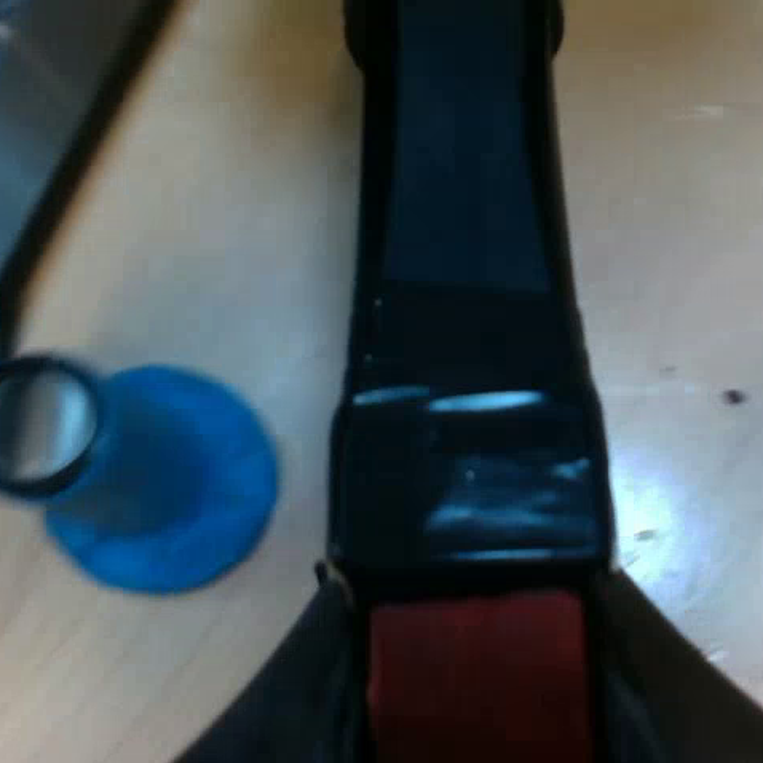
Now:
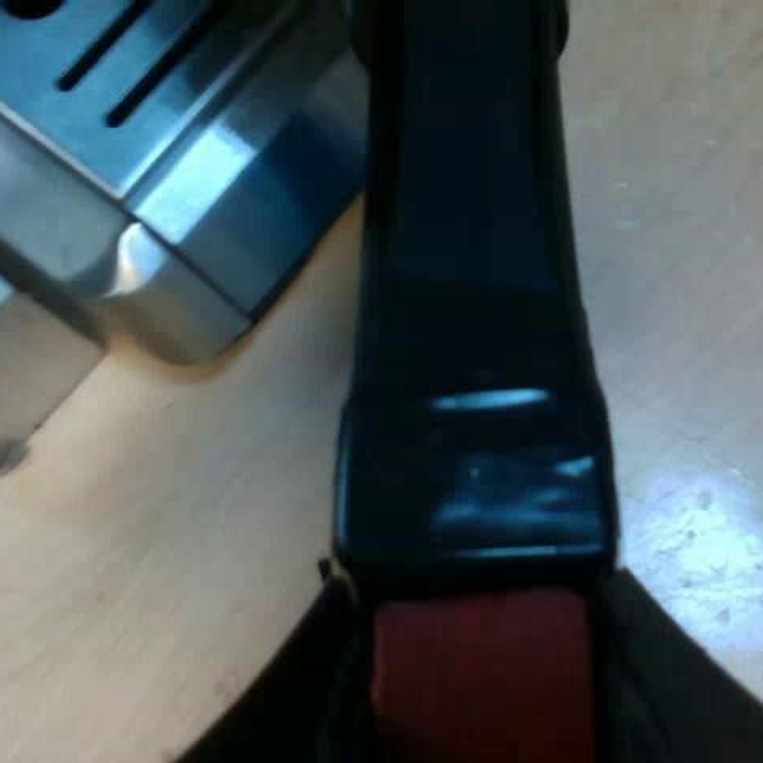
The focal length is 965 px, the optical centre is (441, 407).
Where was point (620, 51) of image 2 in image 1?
[278, 149]
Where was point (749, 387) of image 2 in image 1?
hidden
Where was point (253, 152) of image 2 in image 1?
out of view
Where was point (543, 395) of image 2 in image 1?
moved
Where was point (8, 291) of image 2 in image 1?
out of view
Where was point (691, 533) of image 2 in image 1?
hidden
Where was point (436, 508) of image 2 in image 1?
moved
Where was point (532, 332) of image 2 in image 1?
moved
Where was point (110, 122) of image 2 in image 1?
out of view
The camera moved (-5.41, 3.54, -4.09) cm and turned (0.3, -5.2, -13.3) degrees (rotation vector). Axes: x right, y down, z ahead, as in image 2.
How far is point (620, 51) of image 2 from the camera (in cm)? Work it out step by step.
In image 1: (278, 149)
Lens distortion: small
Without the rotation = (278, 149) rotated by (-0.3, 5.2, 13.3) degrees = (429, 136)
Parallax in x = 429 − 620 = -191 px
Pixels from centre = 429 − 441 = -12 px
Depth = (focal length × move right − pixels from centre × move ahead) ÷ parallax = (965 × (-5.41) − (-12) × (-4.09)) ÷ (-191) = (-5220.65 − 49.08) ÷ (-191) = -5269.73 ÷ (-191) = 27.6 cm
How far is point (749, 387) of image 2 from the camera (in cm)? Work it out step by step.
In image 1: hidden, so can't triangulate
Depth by eye ≈ 25.4 cm
